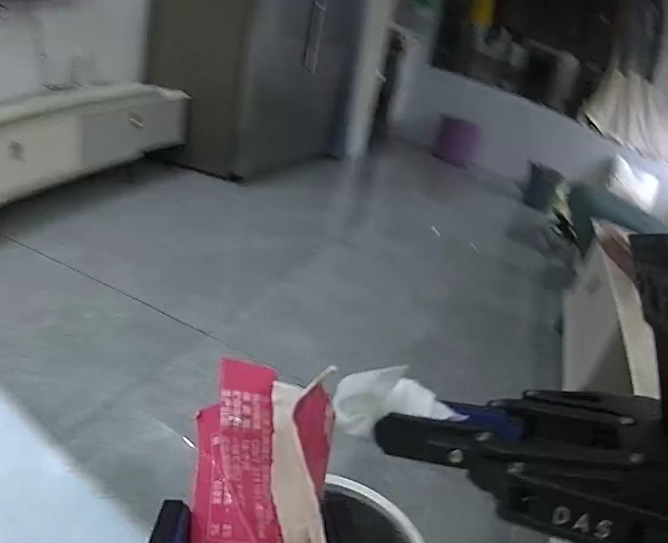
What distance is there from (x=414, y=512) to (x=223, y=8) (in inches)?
75.54

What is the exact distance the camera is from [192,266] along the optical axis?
137.8 centimetres

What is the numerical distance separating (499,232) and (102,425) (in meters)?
2.12

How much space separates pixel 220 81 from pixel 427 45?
2.48m

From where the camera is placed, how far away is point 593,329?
1.10m

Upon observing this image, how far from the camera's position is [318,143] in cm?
265.2

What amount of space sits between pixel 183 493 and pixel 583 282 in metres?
1.26

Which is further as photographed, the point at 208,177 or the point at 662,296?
the point at 208,177

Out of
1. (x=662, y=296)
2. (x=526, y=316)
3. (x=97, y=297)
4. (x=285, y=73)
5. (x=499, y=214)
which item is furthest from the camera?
(x=499, y=214)

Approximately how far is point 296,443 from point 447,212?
2.46 m

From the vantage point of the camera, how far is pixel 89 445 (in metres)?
0.75

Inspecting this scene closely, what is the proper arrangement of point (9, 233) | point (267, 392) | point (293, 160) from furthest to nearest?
point (293, 160), point (9, 233), point (267, 392)

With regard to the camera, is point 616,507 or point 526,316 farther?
point 526,316

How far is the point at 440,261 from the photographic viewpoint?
184.8cm

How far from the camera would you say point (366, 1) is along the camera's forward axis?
7.973 feet

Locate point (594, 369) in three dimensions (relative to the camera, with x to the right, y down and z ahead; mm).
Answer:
(598, 184, 990)

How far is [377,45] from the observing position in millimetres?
2688

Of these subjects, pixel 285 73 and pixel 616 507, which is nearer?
pixel 616 507

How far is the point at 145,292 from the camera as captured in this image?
1.21 m

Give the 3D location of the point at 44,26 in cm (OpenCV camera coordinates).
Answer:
(-101.4, -100.8, 147.2)

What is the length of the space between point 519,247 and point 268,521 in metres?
2.41

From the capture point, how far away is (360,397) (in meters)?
0.21

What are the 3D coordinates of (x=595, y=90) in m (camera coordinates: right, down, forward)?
(2.100, -1.541, 3.355)
